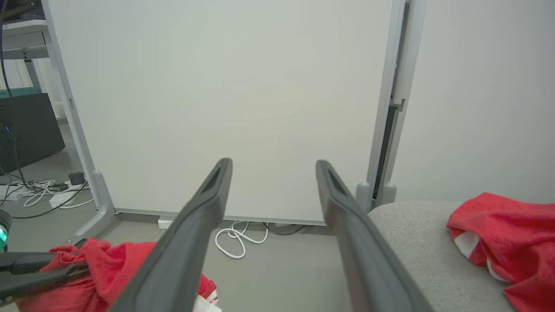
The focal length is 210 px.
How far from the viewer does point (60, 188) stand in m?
1.071

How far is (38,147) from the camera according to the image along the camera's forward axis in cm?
152.9

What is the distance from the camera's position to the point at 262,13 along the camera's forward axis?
52.8 cm

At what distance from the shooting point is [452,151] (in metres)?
0.604

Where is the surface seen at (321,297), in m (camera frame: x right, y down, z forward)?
(0.127, 0.393, 0.579)

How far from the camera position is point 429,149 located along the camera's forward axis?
611mm

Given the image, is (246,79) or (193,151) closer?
(246,79)

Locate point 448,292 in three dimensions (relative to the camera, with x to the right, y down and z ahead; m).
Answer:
(0.193, 0.152, 0.225)

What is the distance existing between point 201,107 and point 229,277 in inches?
20.56

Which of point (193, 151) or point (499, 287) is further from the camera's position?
point (193, 151)

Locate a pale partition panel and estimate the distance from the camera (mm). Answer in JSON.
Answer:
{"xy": [216, 86], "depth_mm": 611}

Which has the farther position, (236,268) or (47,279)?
(236,268)

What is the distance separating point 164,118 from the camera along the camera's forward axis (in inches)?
26.24

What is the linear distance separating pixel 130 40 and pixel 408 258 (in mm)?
815

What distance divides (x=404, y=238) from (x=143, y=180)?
2.687ft

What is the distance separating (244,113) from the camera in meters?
0.632

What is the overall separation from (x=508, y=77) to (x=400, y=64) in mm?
276

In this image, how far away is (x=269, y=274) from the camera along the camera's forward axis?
652mm
